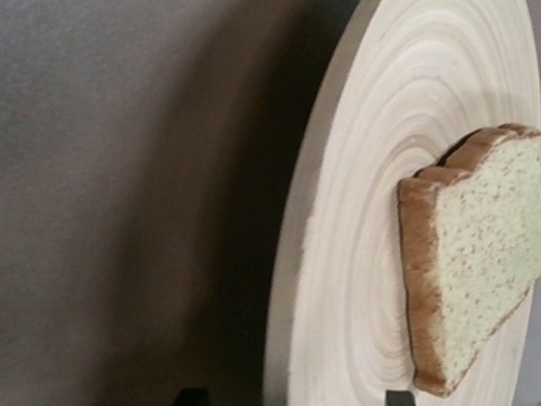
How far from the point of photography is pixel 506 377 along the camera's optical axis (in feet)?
1.19

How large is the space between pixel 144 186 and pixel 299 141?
0.244 feet

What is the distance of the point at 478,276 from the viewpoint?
0.30 meters

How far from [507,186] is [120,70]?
0.751 feet

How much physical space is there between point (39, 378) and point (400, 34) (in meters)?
0.16

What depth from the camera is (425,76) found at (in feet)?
0.84

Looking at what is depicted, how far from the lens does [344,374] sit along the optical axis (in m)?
0.23

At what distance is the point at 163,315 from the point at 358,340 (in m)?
0.10

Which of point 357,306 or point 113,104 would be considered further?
point 357,306

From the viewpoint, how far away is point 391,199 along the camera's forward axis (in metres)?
0.26

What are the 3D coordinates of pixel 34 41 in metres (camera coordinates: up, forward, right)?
(0.034, 0.133, -0.049)

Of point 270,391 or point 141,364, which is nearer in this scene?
point 270,391

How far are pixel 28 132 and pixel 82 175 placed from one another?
1.7 centimetres

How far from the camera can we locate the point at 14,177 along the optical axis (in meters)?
0.13

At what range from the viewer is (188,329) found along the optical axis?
17.9cm

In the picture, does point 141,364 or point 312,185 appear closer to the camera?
point 312,185

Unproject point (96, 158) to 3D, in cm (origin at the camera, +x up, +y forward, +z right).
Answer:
(1.0, 14.8, -4.1)

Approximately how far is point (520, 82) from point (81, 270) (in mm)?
274

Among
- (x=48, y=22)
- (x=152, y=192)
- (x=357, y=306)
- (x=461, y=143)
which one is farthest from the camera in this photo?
(x=461, y=143)

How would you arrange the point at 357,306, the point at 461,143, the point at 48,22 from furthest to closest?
the point at 461,143, the point at 357,306, the point at 48,22

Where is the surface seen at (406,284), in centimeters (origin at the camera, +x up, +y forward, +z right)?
(-3.9, 27.9, 6.5)

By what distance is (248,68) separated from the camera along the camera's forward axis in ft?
0.63

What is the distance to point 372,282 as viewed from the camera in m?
0.25
